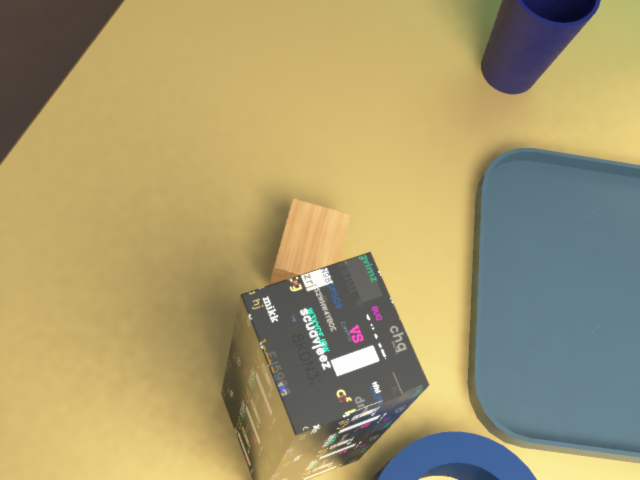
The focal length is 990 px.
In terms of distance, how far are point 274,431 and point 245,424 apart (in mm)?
92

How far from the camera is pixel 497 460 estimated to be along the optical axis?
612mm

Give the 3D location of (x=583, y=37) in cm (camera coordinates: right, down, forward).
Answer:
(21.6, -16.6, 80.9)

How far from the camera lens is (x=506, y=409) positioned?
2.207 ft

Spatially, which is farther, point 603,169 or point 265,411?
point 603,169

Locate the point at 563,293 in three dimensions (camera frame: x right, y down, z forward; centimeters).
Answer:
(17.6, 3.9, 71.3)

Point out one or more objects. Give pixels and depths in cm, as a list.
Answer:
- box (318, 370): 46.5 cm

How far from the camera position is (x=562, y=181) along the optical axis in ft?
2.46

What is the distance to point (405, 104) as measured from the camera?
2.494 ft

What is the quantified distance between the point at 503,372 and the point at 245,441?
0.624ft

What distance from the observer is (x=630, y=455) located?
658 millimetres

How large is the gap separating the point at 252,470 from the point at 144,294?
0.465ft

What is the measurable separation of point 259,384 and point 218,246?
20.8cm

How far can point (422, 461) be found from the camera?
1.985 ft

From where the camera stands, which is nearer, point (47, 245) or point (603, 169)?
point (47, 245)

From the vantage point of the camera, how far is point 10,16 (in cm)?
161.1

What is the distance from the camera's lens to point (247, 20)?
770 millimetres
